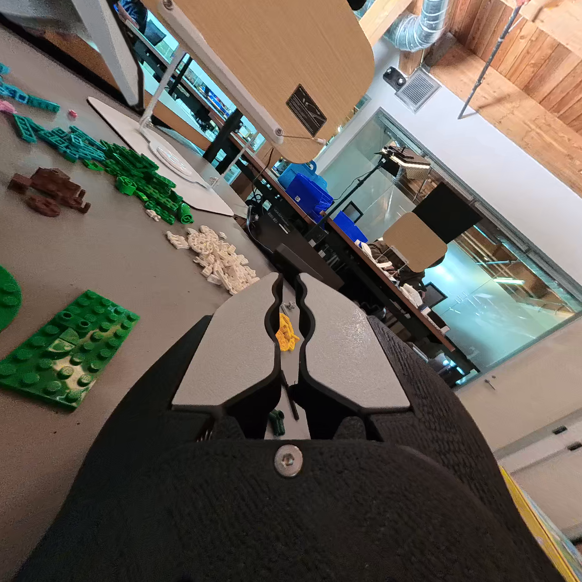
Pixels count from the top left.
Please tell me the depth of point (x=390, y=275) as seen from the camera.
about 1.88 metres
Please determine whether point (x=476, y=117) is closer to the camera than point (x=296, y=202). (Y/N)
N
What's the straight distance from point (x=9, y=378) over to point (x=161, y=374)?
about 0.07 metres
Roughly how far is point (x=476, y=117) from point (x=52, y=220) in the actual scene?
about 4.42 metres
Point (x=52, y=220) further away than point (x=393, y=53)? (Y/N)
N
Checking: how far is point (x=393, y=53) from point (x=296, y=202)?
about 3.17 metres
